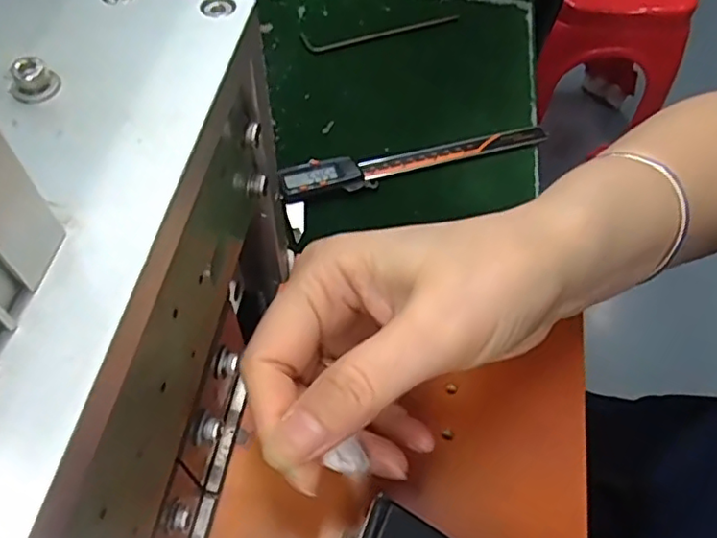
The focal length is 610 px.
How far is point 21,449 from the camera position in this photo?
0.109 meters

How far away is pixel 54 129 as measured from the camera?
0.492ft

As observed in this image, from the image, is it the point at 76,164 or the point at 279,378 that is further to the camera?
the point at 279,378

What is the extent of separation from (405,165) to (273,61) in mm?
167

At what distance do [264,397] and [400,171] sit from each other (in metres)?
0.315

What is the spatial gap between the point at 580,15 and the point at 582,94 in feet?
1.840

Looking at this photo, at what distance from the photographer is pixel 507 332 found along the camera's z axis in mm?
178

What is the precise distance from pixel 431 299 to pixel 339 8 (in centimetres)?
48.4

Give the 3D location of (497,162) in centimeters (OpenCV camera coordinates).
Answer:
(10.9, -8.3, 48.3)

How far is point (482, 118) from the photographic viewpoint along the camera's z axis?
1.666ft

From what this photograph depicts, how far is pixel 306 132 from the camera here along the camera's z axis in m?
0.498

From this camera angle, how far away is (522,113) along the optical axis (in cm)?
51.4

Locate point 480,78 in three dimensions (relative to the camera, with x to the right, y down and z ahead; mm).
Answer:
(105, -165, 535)

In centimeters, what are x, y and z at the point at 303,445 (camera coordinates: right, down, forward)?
(-1.5, 4.8, 16.6)

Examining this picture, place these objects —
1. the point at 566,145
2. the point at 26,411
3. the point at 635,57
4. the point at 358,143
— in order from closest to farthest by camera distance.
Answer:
the point at 26,411, the point at 358,143, the point at 635,57, the point at 566,145

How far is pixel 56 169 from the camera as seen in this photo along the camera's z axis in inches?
5.64

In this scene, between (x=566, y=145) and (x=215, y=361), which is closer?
(x=215, y=361)

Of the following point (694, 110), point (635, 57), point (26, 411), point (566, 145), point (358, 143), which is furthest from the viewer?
point (566, 145)

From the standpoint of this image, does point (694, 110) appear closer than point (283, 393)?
No

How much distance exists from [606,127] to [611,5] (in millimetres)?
445

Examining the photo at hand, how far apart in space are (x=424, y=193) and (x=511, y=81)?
152 mm

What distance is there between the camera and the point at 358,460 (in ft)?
0.597

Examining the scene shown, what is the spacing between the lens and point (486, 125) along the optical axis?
503 mm
